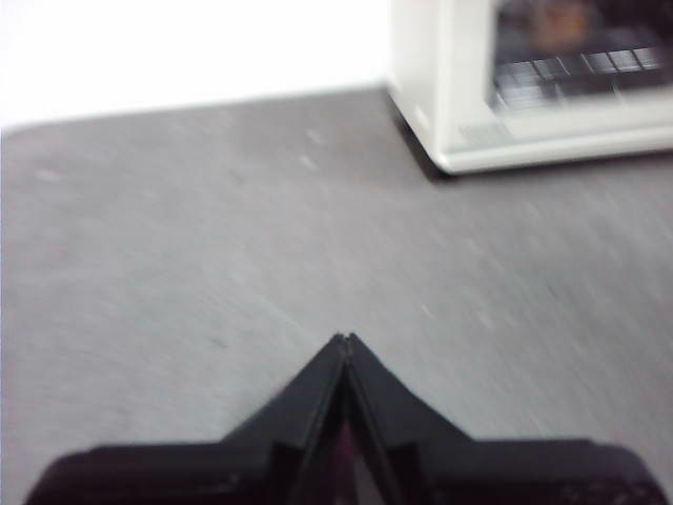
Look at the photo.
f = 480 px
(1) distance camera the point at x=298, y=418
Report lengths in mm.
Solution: Around 86 mm.
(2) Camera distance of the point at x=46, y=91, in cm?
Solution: 68.0 cm or so.
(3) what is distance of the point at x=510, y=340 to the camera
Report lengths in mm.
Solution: Close to 286 mm.
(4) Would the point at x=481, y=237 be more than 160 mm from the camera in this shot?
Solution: yep
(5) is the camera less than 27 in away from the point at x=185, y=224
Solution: yep
